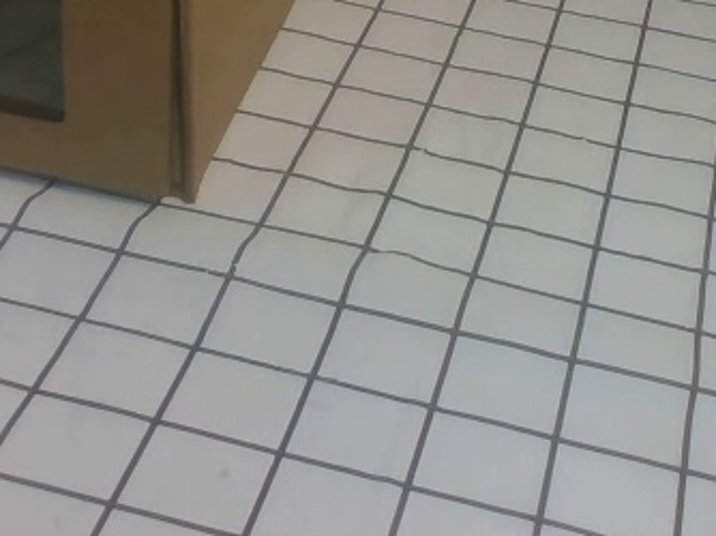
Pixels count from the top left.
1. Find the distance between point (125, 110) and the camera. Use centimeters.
54.0cm
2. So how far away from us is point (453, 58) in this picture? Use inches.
26.6in
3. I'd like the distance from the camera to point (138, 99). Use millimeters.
534mm
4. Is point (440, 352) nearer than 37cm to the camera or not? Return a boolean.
false
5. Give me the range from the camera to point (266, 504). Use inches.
17.9in
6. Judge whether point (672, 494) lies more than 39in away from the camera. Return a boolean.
false
